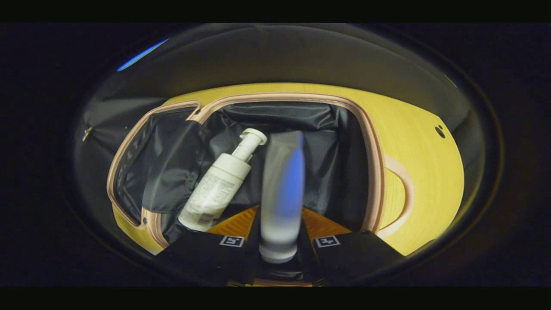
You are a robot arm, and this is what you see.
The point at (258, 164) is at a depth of 7 in.
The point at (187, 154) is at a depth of 6 in.
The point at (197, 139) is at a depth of 6 in.
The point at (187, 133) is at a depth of 6 in.
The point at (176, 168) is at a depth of 5 in.
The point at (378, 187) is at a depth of 4 in.
